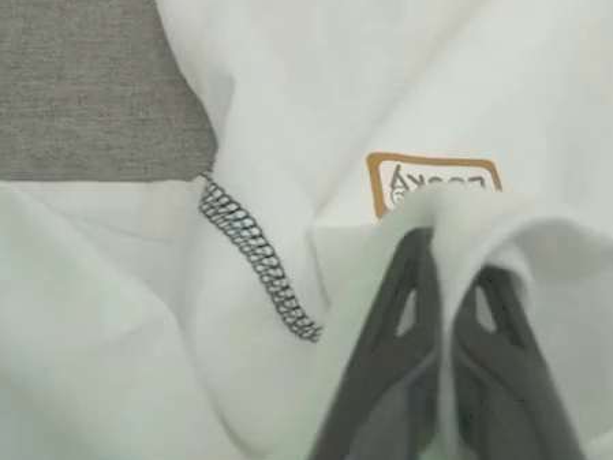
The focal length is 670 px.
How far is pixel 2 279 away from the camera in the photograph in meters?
0.16

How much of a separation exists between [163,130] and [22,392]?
82 mm

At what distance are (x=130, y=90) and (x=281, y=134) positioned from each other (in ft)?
0.17

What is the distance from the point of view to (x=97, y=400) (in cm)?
14.7

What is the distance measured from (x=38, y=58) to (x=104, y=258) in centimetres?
8.7

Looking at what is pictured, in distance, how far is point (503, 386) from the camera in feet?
0.24

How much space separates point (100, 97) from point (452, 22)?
4.63 inches

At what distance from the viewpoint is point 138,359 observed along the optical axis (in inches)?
5.91

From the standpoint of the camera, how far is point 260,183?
17.7cm

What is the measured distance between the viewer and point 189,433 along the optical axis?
0.470 feet

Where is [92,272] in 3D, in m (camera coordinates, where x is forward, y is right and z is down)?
(0.159, -0.047, 0.009)

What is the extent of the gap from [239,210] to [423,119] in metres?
0.07

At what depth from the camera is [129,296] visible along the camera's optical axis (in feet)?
0.52

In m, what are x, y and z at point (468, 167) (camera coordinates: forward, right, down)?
(0.191, 0.047, -0.019)

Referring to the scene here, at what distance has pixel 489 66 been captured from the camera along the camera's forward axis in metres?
0.21

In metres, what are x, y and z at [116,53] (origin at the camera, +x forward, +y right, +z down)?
(0.219, -0.059, -0.055)

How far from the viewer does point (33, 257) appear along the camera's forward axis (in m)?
0.16

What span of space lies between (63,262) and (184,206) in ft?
0.12
